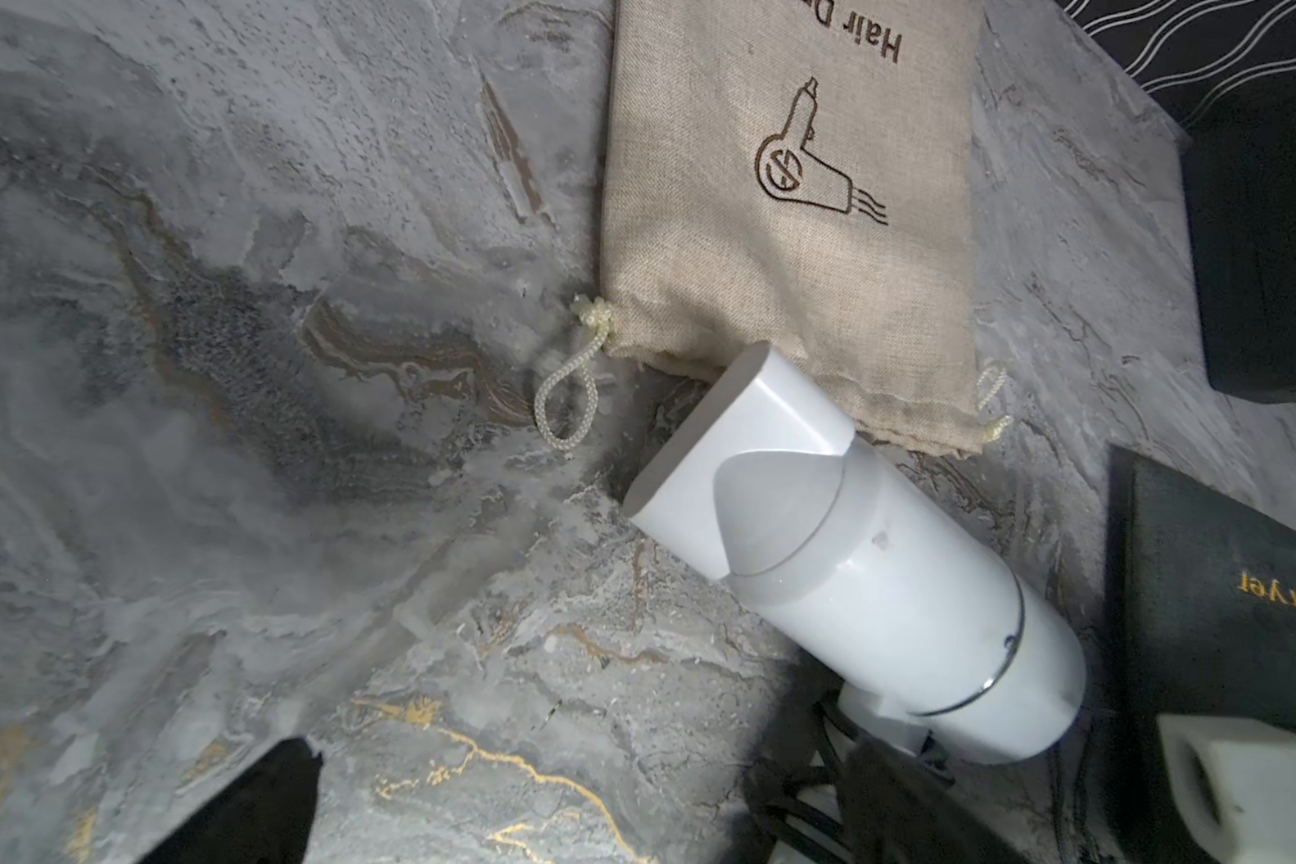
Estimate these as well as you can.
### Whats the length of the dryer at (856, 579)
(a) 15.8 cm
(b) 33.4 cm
a

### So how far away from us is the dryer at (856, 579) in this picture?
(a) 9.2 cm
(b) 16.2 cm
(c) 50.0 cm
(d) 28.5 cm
b

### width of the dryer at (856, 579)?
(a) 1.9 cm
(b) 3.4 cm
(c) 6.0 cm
c

